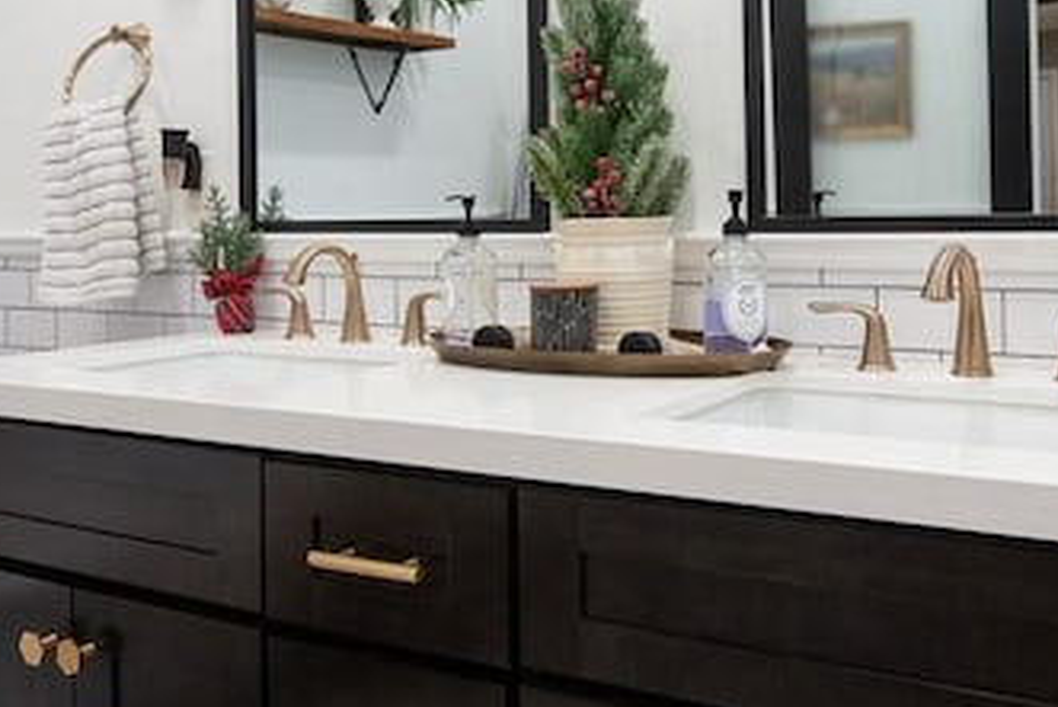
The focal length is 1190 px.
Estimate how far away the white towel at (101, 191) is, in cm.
208.0
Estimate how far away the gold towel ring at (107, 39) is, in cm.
220.4
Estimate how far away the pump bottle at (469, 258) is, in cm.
170.6
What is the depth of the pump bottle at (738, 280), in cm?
146.2
